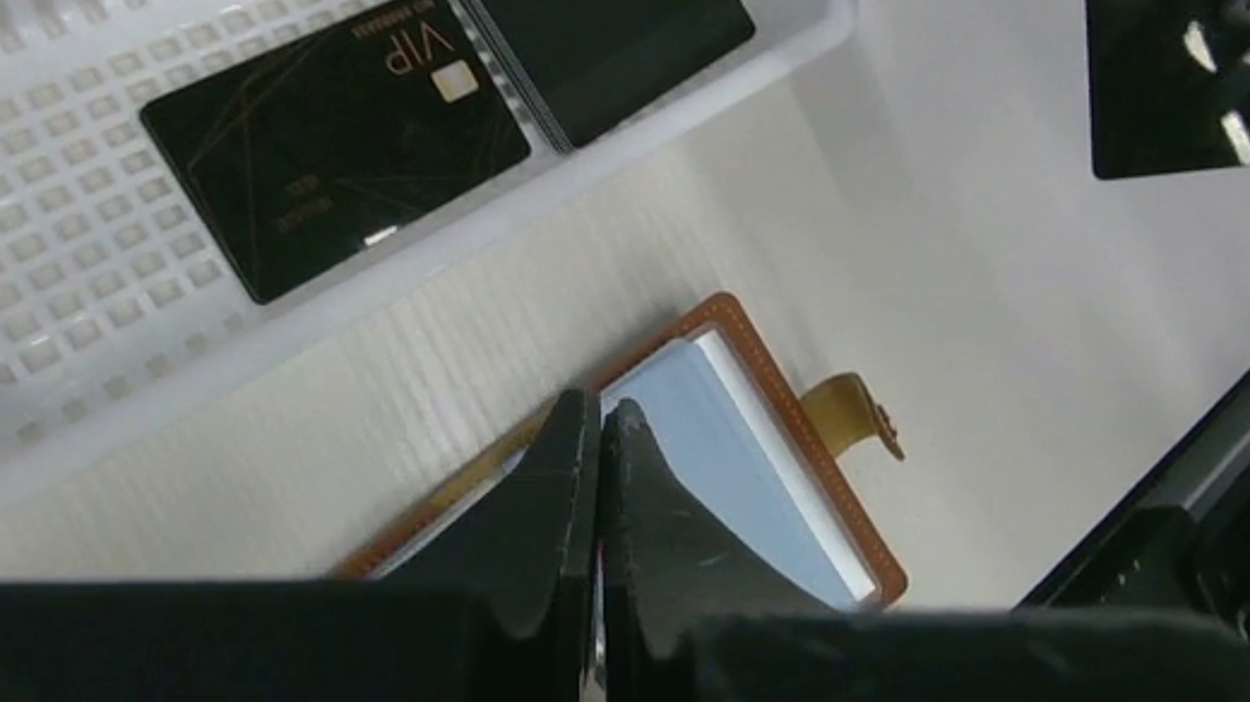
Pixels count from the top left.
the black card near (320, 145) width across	5 cm
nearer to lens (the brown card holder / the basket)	the basket
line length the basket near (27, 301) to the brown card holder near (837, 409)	21 cm
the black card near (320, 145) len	8 cm
